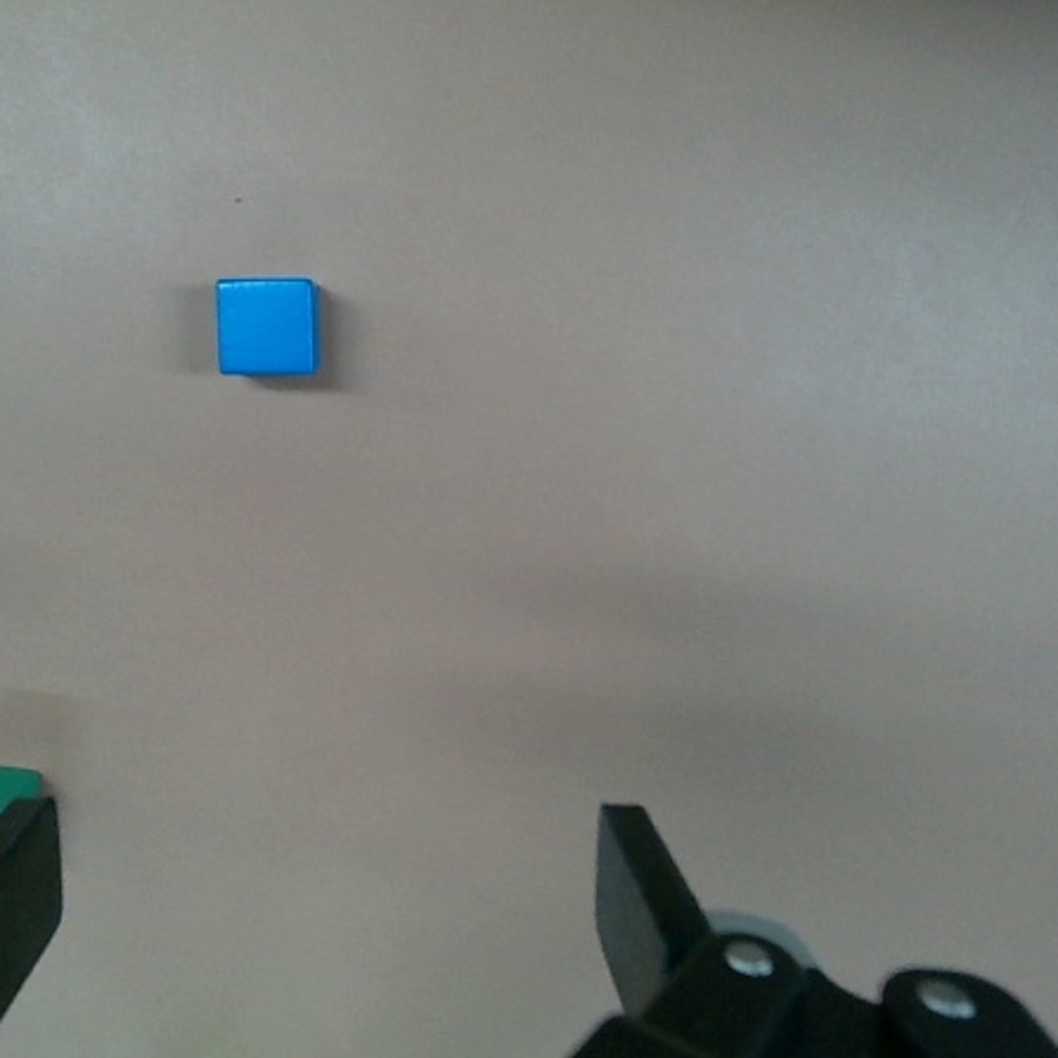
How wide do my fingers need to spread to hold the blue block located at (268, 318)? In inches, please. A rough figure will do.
Approx. 2 in
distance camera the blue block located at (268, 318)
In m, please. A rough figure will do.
Approx. 0.47 m
